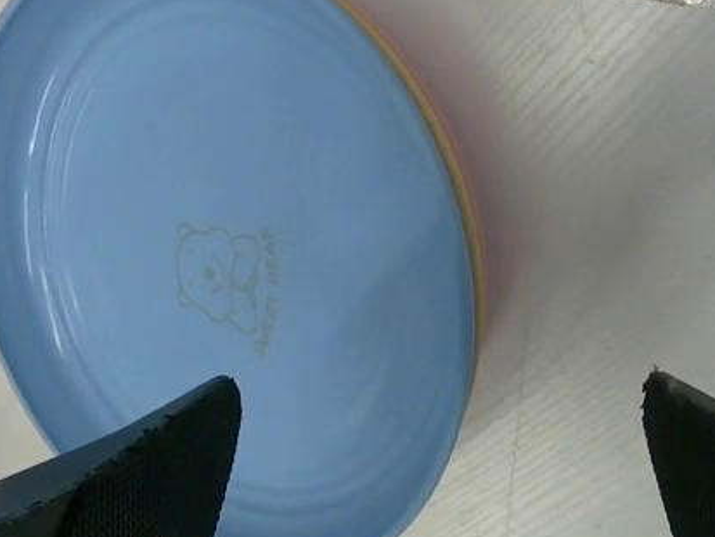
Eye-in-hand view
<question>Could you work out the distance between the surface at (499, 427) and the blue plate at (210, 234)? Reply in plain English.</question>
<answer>Straight line: 11.4 centimeters.</answer>
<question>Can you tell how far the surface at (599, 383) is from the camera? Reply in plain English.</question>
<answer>19.8 centimeters, roughly.</answer>
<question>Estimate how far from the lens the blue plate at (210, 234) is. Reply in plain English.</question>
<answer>The blue plate at (210, 234) sits about 22.0 centimeters away.</answer>
